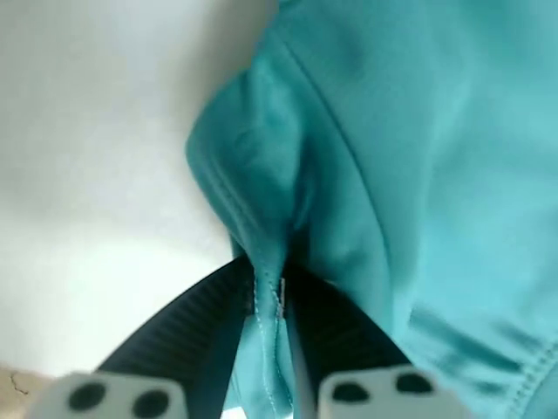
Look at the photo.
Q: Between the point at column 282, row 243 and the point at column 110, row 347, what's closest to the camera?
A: point at column 282, row 243
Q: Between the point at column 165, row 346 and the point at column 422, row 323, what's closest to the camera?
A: point at column 165, row 346
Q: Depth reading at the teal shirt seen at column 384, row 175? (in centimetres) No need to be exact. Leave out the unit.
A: 11
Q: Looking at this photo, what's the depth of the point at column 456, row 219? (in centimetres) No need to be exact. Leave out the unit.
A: 11
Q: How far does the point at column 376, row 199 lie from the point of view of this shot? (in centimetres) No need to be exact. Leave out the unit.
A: 11
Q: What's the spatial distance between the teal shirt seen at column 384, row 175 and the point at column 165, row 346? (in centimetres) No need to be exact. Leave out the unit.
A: 7
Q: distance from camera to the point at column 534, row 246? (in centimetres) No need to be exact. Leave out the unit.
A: 11
